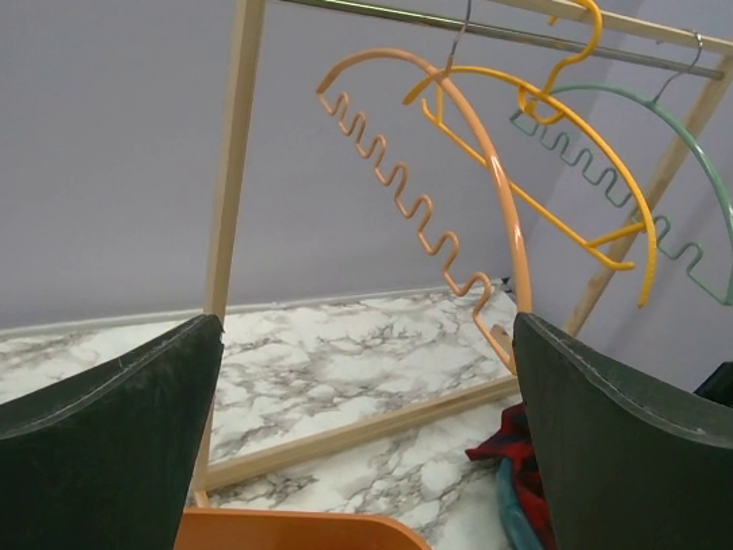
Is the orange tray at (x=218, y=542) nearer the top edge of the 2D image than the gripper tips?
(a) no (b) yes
a
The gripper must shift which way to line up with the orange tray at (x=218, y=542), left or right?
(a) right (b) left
b
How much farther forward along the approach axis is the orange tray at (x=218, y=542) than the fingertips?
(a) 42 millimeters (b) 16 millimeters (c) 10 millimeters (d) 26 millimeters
d
